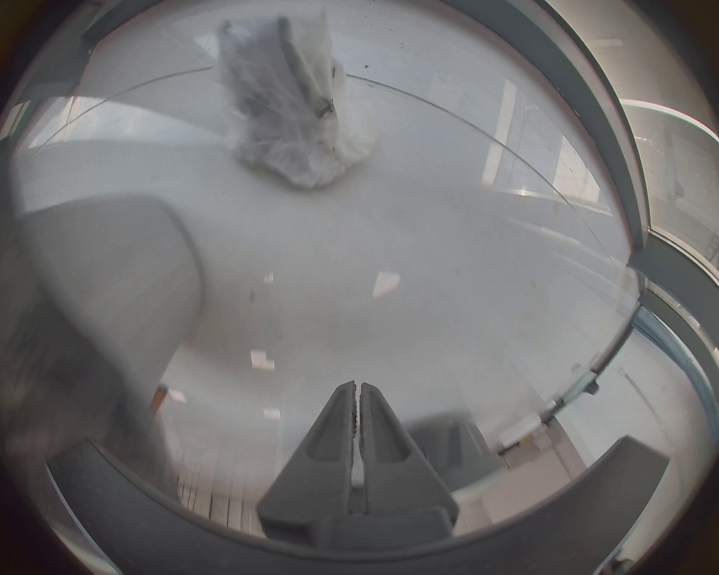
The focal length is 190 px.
Q1. How far does the camera sit from the point at x=435, y=435?
A: 387 millimetres
B: 702 millimetres
C: 214 millimetres
A1. A

Q2. Tell me how far into the scene the point at x=294, y=111 sits, measured from the camera.
A: 29 millimetres
B: 122 millimetres
C: 59 millimetres
A2. B

Q3. How far apart, point to point, are the point at x=328, y=112 and the point at x=294, y=111?
A: 29 millimetres
B: 59 millimetres
A3. A

